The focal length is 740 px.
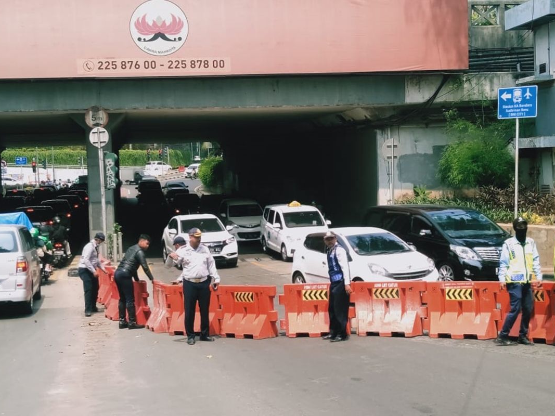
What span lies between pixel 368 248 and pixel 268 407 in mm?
7351

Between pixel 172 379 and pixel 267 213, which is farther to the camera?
pixel 267 213

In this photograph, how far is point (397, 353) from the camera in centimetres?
1012

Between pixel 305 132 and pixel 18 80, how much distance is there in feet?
52.3

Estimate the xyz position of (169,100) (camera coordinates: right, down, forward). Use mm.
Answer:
(-3630, -3605, 24933)

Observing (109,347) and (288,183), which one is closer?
(109,347)

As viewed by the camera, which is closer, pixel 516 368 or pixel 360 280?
pixel 516 368

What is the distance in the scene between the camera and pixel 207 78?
81.6ft

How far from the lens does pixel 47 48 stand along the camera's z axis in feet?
77.3

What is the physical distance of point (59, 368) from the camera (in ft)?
32.4

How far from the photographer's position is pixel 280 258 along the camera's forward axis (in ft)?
81.4

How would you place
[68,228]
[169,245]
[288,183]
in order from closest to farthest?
[169,245], [68,228], [288,183]

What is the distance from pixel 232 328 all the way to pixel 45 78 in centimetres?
1498

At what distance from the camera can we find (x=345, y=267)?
11041 mm

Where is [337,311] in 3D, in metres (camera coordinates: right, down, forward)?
(0.89, 1.54, 11.06)

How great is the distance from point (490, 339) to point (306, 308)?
283 cm

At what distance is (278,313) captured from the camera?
12.1 m

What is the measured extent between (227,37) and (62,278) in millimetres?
9326

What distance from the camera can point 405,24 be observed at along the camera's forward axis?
2483 centimetres

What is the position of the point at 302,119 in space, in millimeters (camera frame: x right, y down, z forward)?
(1153, -3985, 33486)

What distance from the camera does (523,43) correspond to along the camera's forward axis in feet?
89.1

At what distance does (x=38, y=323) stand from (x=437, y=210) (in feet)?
30.1

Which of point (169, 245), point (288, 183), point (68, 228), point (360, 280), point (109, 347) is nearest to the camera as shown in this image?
point (109, 347)
